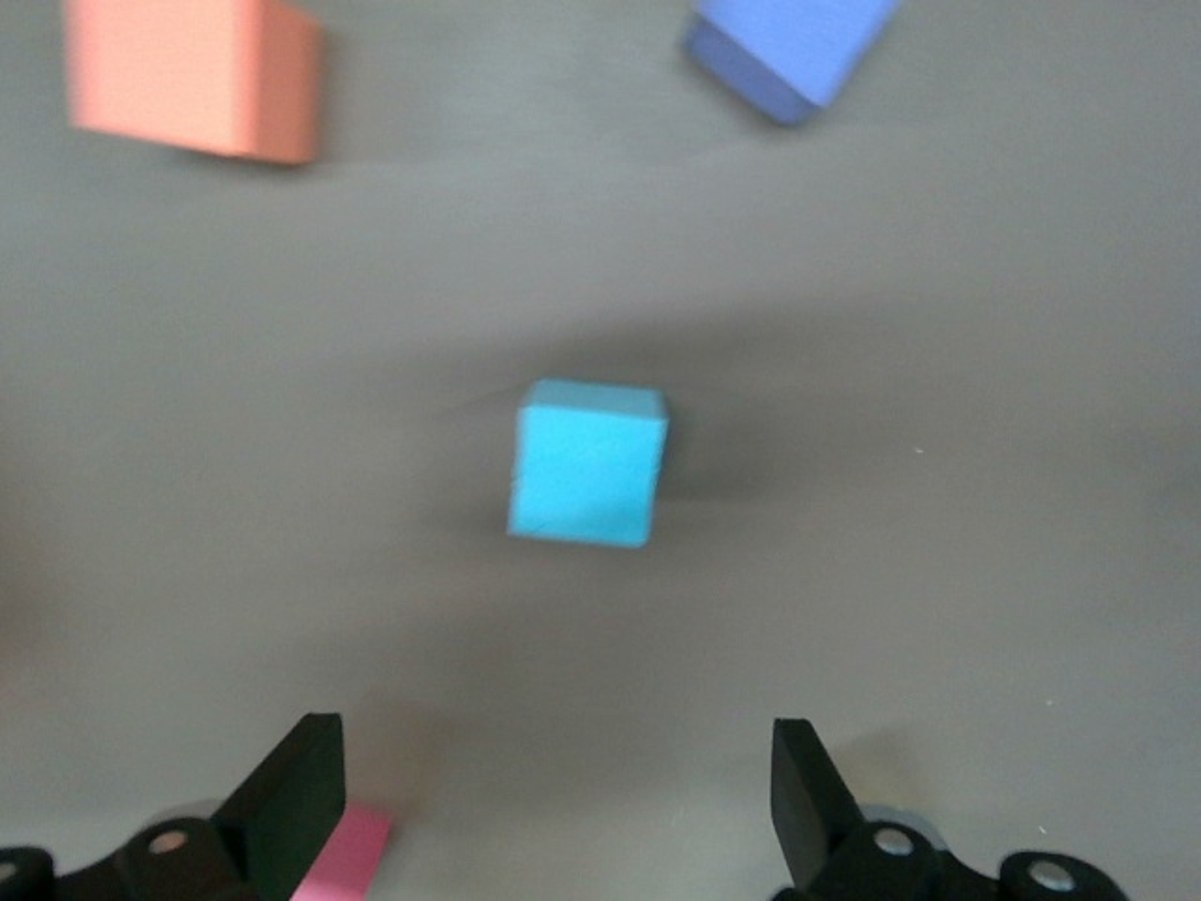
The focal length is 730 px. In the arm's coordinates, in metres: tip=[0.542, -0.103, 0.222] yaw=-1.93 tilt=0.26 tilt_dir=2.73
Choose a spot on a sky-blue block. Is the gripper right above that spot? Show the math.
Sky-blue block: pixel (590, 440)
Spot straight below the gripper: (586, 472)
Error right in the image ≈ 0.002 m
Error up in the image ≈ 0.015 m
Image right, in the arm's axes = (cos(yaw), sin(yaw)) = (cos(-1.93), sin(-1.93)) = (-0.352, -0.936)
Image up, in the arm's axes = (-sin(yaw), cos(yaw)) = (0.936, -0.352)
Move = error right × image right + error up × image up = 0.002 × (-0.352, -0.936) + 0.015 × (0.936, -0.352) = (0.013, -0.007) m
Goal = tip + move = (0.542, -0.103) + (0.013, -0.007) = (0.555, -0.110) m
Distance to move = √(0.013² + (-0.007)²) = 0.015 m
Lined up (within 0.02 m)? 0.015 < 0.02, so yes
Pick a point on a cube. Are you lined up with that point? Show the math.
Cube: pixel (344, 868)
Spot straight below the gripper: (586, 472)
Error right in the image ≈ -0.149 m
Error up in the image ≈ -0.247 m
Image right, in the arm's axes = (cos(yaw), sin(yaw)) = (cos(-1.93), sin(-1.93)) = (-0.352, -0.936)
Image up, in the arm's axes = (-sin(yaw), cos(yaw)) = (0.936, -0.352)
Move = error right × image right + error up × image up = -0.149 × (-0.352, -0.936) + (-0.247) × (0.936, -0.352) = (-0.179, 0.226) m
Goal = tip + move = (0.542, -0.103) + (-0.179, 0.226) = (0.363, 0.123) m
Distance to move = √((-0.179)² + 0.226²) = 0.288 m
Lined up (within 0.02 m)? 0.288 ≥ 0.02, so no
